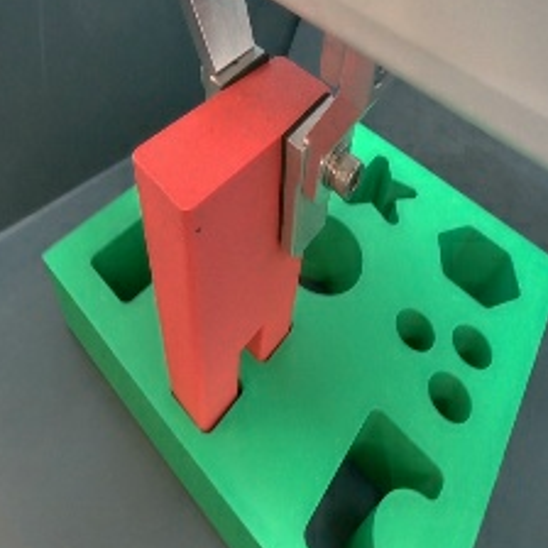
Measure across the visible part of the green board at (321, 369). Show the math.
Real size ≈ 23.8 cm
Edge pixels: (179, 473), (511, 231)
Apparent size = √((511 - 179)² + (473 - 231)²) = 411 px
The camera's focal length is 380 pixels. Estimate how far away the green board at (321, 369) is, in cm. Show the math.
Distance = focal length · real size / apparent size = 380 · 23.8 / 411 = 22.0 cm
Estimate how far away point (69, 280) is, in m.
0.202
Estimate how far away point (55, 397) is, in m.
0.221
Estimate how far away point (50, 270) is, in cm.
20.6
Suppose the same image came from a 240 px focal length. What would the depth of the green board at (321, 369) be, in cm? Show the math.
Distance = focal length · real size / apparent size = 240 · 23.8 / 411 = 13.9 cm
